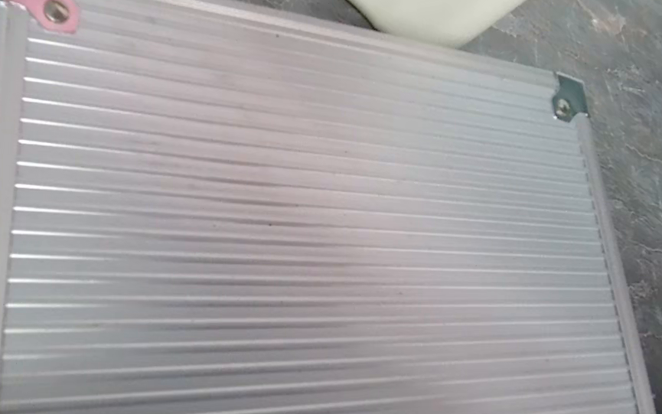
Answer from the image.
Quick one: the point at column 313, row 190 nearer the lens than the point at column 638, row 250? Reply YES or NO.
YES

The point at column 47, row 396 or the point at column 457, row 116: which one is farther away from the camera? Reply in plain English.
In this photo, of the point at column 47, row 396 and the point at column 457, row 116, the more distant one is the point at column 457, row 116.

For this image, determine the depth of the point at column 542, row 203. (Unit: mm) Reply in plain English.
Relative to the camera, the point at column 542, row 203 sits at a depth of 194 millimeters.

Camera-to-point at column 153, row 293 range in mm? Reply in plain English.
The camera depth at the point at column 153, row 293 is 119 millimeters.

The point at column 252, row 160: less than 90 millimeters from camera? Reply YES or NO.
NO

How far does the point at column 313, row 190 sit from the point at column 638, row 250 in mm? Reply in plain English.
Between the point at column 638, row 250 and the point at column 313, row 190, the distance is 242 millimeters.

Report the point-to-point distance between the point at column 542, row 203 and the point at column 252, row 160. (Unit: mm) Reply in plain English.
The point at column 542, row 203 and the point at column 252, row 160 sit about 106 millimeters from each other.

